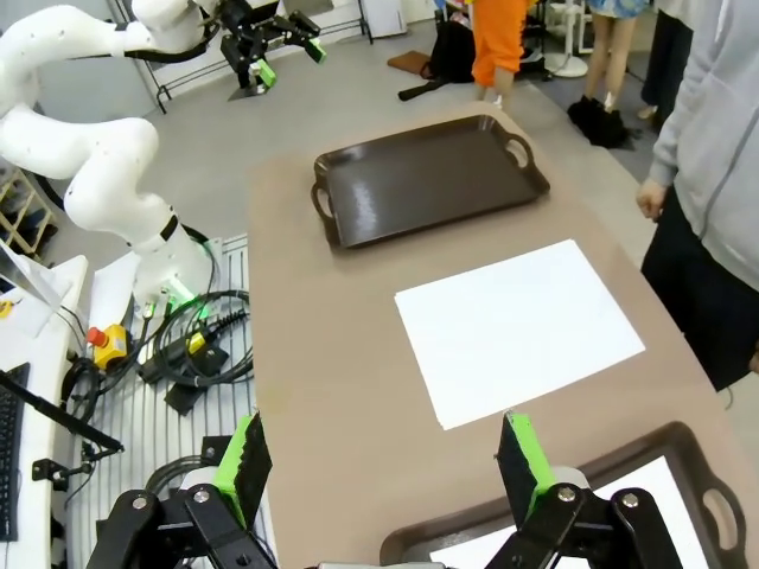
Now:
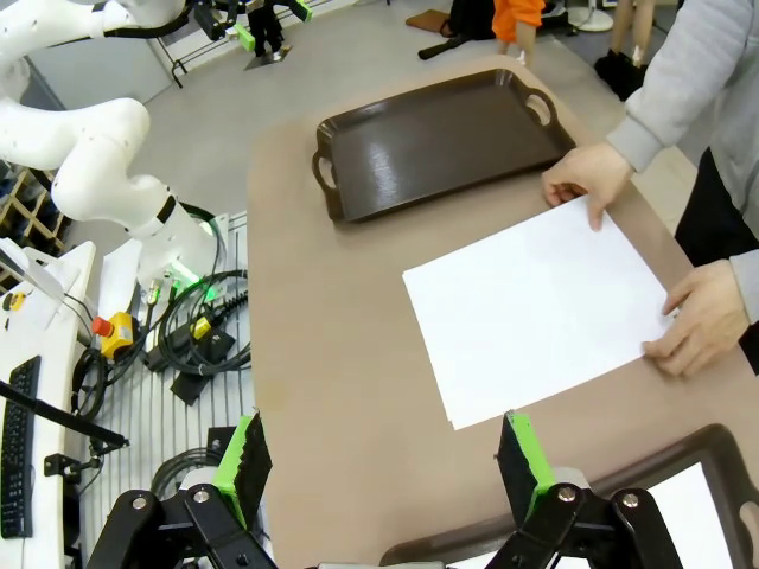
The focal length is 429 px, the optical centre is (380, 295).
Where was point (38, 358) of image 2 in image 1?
[27, 365]
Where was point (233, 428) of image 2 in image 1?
[227, 435]
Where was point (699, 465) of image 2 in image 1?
[663, 458]
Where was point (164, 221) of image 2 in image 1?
[166, 238]
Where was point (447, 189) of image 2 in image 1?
[435, 221]
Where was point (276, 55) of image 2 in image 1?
[260, 87]
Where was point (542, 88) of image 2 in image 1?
[520, 133]
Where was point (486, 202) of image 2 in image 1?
[469, 234]
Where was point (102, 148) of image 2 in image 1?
[117, 163]
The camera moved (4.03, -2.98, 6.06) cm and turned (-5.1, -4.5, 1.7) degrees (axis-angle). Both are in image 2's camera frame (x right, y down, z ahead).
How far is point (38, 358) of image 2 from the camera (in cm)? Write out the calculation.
Match in image 1: (27, 365)
Lens distortion: too large to triangulate
Depth by eye ≈ 78.7 cm
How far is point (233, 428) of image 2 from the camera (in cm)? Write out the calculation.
Match in image 1: (227, 435)
Lens distortion: too large to triangulate
Depth by eye ≈ 65.2 cm
